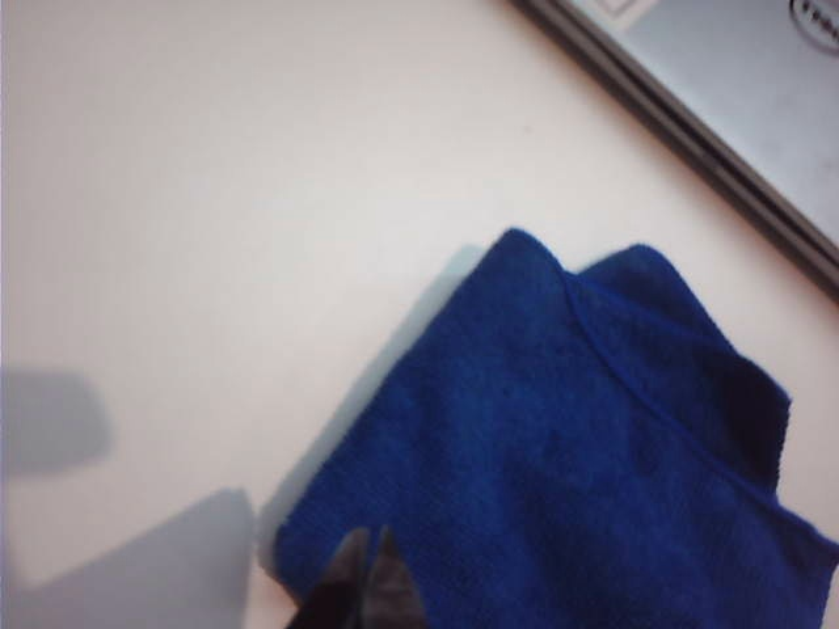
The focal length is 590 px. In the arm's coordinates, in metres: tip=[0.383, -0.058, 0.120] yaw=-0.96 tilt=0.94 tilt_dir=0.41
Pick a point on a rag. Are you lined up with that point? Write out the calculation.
Rag: at (564, 459)
Spot straight below the gripper: (322, 559)
Gap right in the picture ≈ 0.069 m
Gap up in the picture ≈ 0.029 m
Picture right, in the arm's axes = (cos(yaw), sin(yaw)) = (cos(-0.96), sin(-0.96)) = (0.574, -0.819)
Picture up, in the arm's axes = (-sin(yaw), cos(yaw)) = (0.819, 0.574)
Move = gap right × picture right + gap up × picture up = 0.069 × (0.574, -0.819) + 0.029 × (0.819, 0.574) = (0.063, -0.040) m
New position = tip + move = (0.383, -0.058) + (0.063, -0.040) = (0.446, -0.098) m
Distance to move = √(0.063² + (-0.040)²) = 0.075 m
Lined up (within 0.02 m)? 0.075 ≥ 0.02, so no
